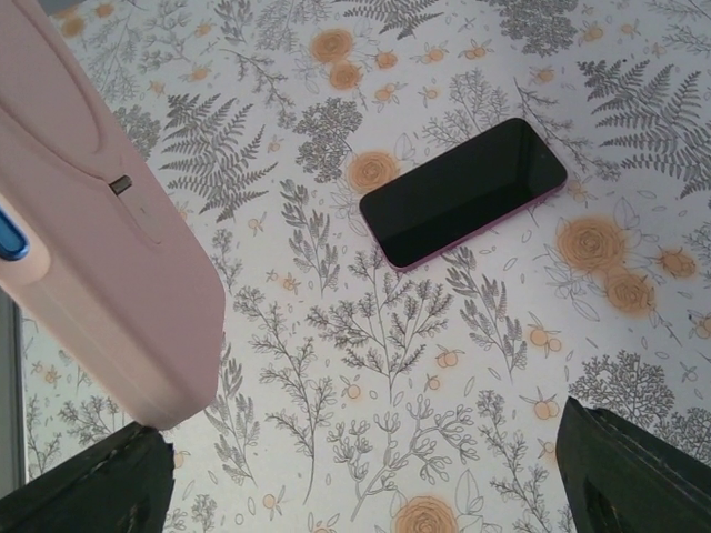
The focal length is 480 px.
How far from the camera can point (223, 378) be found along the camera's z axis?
34.9cm

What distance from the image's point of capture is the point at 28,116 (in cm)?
9.5

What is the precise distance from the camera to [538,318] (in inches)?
12.64

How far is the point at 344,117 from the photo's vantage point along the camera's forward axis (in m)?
0.412

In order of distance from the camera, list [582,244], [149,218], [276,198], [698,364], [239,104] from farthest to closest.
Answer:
[239,104] → [276,198] → [582,244] → [698,364] → [149,218]

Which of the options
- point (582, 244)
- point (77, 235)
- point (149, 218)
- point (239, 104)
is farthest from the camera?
point (239, 104)

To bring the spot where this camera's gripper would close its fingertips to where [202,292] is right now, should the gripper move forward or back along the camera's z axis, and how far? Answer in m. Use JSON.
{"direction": "forward", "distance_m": 0.046}

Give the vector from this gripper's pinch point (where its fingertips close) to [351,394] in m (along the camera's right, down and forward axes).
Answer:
(-0.006, 0.053, 0.232)

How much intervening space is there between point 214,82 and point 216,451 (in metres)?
0.329

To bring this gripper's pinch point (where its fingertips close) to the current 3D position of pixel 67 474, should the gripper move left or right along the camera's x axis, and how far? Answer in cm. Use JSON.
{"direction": "left", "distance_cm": 4.7}

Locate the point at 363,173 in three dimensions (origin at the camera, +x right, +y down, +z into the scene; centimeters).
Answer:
(0.7, -7.5, 38.8)

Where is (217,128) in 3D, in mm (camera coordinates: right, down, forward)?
(-125, -125, 434)

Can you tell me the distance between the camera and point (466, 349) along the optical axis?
0.323 metres

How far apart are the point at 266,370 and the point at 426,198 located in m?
0.173

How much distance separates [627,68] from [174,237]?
39.0 centimetres

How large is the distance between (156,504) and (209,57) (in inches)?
18.21

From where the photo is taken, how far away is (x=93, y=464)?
7.5cm

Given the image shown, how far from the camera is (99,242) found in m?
0.096

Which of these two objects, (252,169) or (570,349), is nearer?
(570,349)

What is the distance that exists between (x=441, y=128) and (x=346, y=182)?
0.296 feet

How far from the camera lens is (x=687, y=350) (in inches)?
11.65

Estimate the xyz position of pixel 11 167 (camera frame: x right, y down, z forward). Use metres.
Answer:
(-0.058, -0.017, 0.082)

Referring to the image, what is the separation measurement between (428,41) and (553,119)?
13.5 cm

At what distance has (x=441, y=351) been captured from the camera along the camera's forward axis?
1.068 ft

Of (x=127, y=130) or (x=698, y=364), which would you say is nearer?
(x=698, y=364)

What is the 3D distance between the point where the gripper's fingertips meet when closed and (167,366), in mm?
45

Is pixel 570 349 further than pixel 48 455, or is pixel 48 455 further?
pixel 48 455
